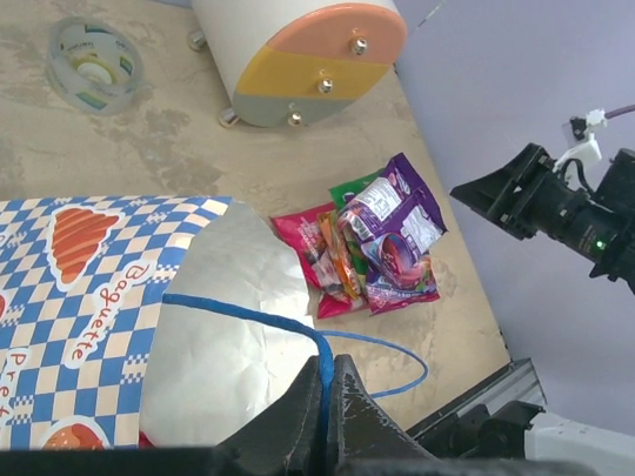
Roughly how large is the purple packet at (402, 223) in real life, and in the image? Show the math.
Actual size: about 12.1 cm
Edges: (366, 188), (428, 249)
Size in pixels = sqrt((428 - 366)^2 + (249 - 188)^2) = 87 px
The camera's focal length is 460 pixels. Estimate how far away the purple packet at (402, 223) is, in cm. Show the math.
Distance from the camera = focal length * actual size / size in pixels = 460 * 12.1 / 87 = 64.0 cm
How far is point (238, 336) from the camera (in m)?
0.46
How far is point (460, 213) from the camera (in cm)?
97.6
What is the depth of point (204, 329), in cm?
46.0
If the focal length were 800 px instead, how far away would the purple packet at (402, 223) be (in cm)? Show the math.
Distance from the camera = focal length * actual size / size in pixels = 800 * 12.1 / 87 = 111.3 cm
